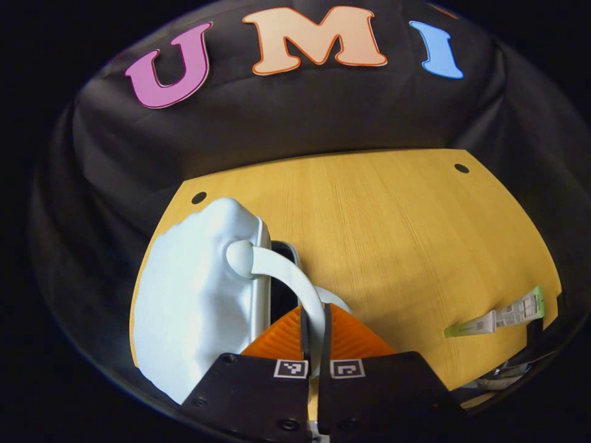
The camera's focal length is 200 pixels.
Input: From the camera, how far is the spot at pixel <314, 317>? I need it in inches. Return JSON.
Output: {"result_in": 4.5}
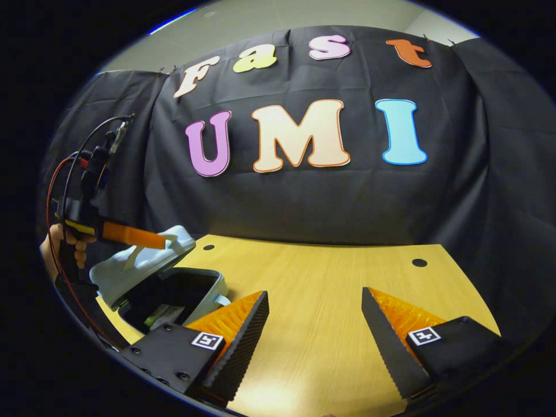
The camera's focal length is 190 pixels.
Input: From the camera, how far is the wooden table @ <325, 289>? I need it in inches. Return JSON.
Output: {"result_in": 17.8}
